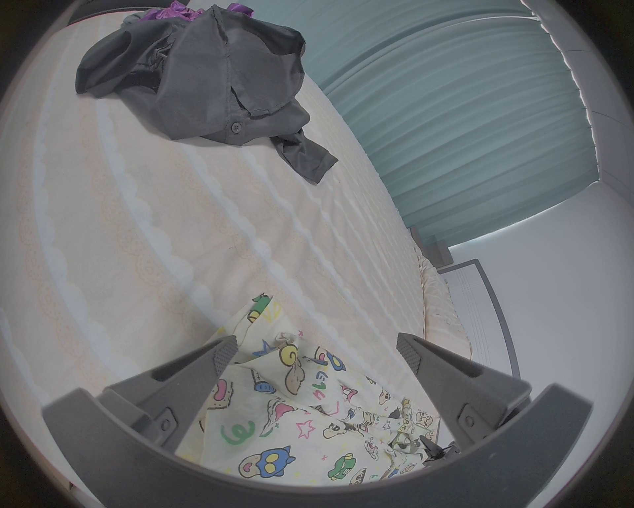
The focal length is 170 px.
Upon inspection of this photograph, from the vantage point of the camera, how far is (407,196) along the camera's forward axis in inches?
52.04

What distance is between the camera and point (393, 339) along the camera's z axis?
360 millimetres

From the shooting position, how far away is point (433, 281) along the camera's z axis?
33.78 inches

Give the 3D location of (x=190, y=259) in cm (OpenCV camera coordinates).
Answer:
(-10.1, 0.4, 11.9)

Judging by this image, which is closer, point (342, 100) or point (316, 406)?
point (316, 406)

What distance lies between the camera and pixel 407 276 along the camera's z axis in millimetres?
652

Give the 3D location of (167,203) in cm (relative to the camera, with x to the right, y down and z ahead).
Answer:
(-12.6, -4.3, 11.4)

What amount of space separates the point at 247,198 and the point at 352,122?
4.514 feet

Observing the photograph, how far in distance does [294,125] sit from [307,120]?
0.06 m

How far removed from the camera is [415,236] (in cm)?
142.8

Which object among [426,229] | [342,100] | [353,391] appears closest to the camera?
[353,391]

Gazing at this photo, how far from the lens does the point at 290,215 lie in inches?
8.96

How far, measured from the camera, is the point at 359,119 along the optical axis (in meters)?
1.08

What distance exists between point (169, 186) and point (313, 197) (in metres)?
0.22

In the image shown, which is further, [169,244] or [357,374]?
[357,374]

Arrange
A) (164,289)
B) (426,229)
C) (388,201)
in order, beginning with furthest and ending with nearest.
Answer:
(426,229)
(388,201)
(164,289)

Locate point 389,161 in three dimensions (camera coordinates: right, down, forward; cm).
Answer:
(58.1, -74.0, 120.3)

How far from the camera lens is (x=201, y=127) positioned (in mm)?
133

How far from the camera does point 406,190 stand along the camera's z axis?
4.238ft

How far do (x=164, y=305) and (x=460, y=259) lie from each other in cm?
177.8

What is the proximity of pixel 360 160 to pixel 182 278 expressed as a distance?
0.82 meters

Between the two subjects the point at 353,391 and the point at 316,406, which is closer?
the point at 316,406

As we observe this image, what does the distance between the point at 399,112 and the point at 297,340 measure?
4.960 ft
